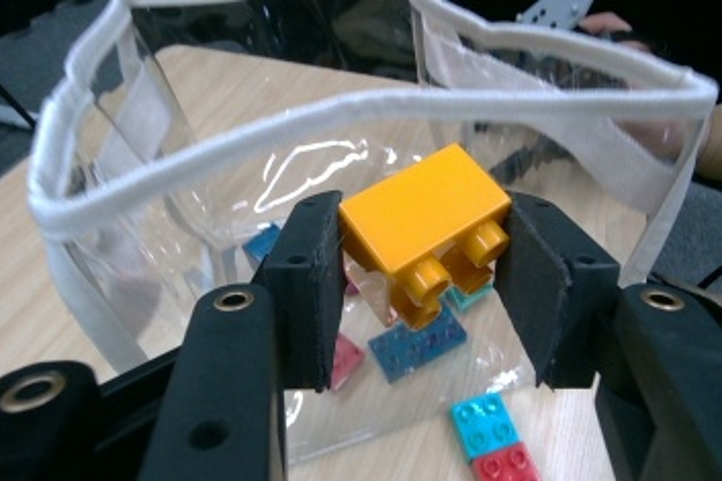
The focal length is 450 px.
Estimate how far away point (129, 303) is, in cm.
14.8
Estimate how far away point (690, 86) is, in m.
0.151
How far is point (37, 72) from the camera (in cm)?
183.7
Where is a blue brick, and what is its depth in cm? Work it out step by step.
Position in the image: (405, 348)
Edges: (380, 362), (455, 320)
Apparent span = √((455 − 380)² + (362 − 320)²) = 86 px
True span ≈ 6.0 cm
Depth = focal length × true span ÷ apparent span = 450 × 6.0 ÷ 86 = 31.4 cm
